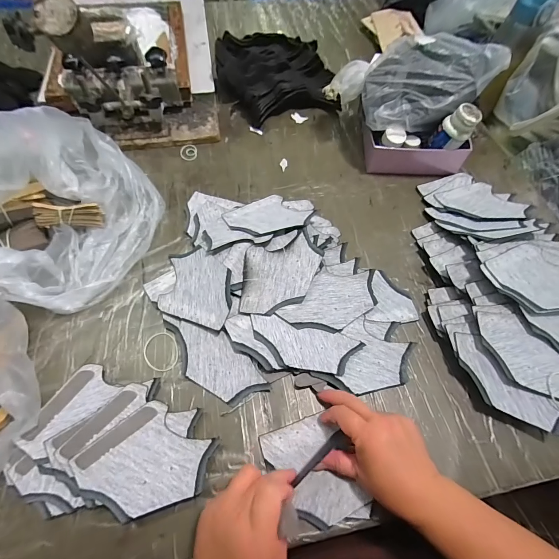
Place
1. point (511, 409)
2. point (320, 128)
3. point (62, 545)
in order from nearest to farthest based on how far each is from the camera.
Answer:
point (62, 545)
point (511, 409)
point (320, 128)

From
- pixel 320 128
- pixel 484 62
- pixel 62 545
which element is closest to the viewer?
pixel 62 545

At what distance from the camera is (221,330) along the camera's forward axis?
0.417 metres

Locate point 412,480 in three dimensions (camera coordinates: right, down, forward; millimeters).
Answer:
(126, 191, 295)

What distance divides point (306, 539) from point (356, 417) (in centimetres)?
12.9

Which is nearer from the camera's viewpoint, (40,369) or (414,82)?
(40,369)

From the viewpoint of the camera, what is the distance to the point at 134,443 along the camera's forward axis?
1.126 ft

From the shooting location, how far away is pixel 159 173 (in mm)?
575

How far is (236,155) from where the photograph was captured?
602 millimetres

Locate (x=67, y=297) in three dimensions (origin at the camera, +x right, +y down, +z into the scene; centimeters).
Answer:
(-28.6, 2.4, 41.9)

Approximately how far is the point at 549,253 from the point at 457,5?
2.039 feet

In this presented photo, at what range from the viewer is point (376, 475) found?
11.89 inches

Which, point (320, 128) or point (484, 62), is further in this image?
point (320, 128)

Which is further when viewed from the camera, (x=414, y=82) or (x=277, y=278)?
(x=414, y=82)

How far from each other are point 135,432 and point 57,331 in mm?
186

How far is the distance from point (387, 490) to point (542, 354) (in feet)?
0.884

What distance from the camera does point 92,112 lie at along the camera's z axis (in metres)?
0.534

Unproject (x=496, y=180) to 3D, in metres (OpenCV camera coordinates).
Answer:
(0.398, -0.182, 0.570)

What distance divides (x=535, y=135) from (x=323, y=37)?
56.1cm

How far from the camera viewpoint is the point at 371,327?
1.390 feet

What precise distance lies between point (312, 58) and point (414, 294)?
0.544 m

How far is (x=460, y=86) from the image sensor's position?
474mm

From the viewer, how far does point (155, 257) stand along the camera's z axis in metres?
0.482
